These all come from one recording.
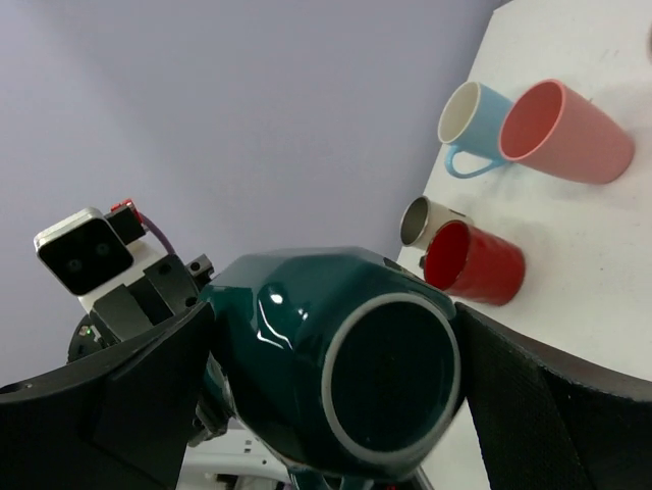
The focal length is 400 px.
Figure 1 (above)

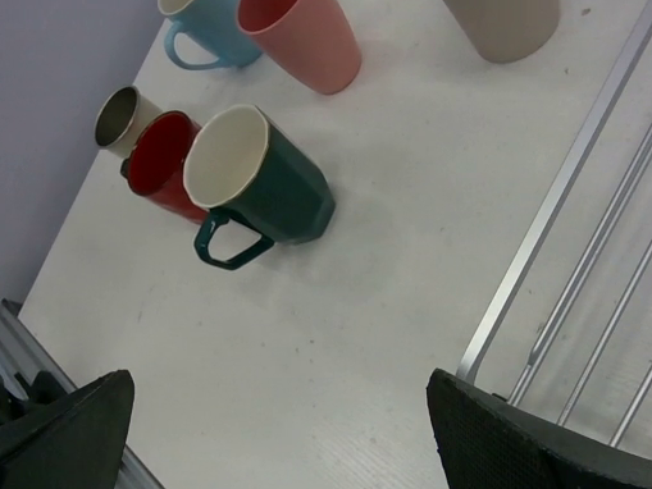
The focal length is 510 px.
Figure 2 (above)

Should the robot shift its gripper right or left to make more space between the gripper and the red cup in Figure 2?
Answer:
Right
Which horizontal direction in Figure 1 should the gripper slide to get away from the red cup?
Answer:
Left
